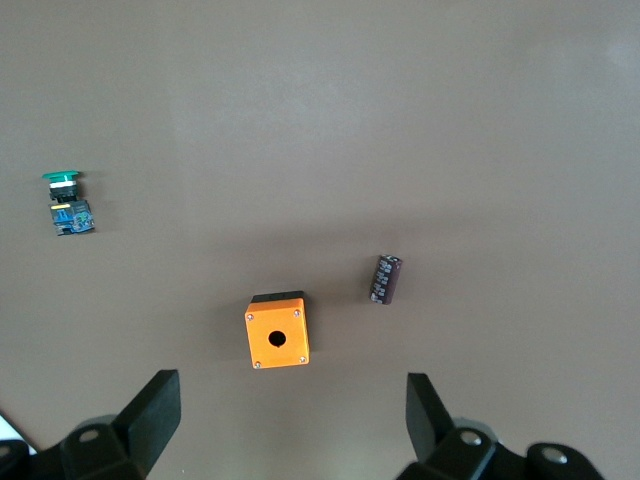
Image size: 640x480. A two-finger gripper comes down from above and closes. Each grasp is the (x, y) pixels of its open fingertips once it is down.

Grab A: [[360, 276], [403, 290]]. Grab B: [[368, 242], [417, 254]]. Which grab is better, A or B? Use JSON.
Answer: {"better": "A", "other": "slips"}

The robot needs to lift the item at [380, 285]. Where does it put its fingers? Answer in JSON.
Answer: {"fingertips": [[367, 272], [401, 280]]}

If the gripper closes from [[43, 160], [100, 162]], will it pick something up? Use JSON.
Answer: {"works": false, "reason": "misses"}

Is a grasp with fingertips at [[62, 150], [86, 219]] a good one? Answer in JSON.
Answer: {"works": false, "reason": "finger_hits_object"}

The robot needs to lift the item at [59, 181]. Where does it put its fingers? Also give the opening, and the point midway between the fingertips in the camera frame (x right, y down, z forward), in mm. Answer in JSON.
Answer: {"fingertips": [[47, 203], [105, 205]], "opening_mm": 75, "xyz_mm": [-319, -48, 498]}

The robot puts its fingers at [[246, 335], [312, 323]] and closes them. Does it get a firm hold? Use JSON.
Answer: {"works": true}

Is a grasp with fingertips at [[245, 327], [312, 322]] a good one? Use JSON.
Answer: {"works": true}

